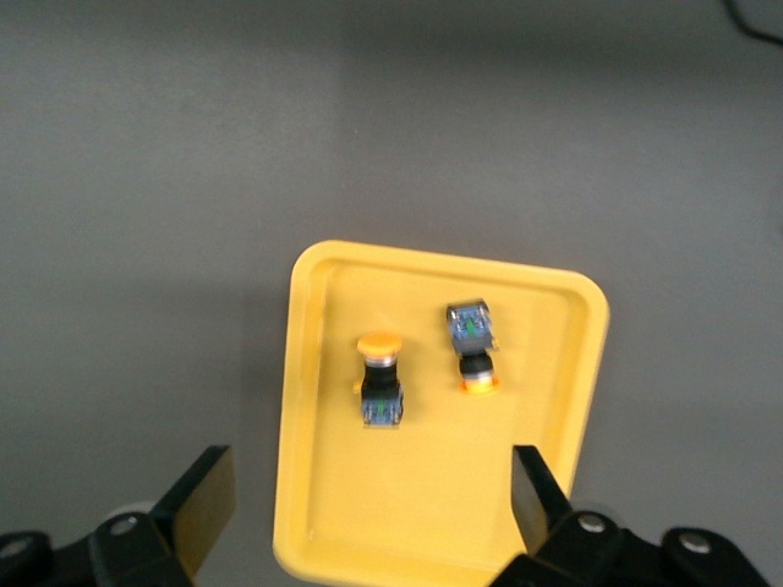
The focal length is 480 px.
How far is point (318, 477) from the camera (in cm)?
47.3
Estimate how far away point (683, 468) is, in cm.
44.0
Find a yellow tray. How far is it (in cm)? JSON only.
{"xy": [404, 506], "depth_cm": 47.2}
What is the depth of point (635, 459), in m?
0.442
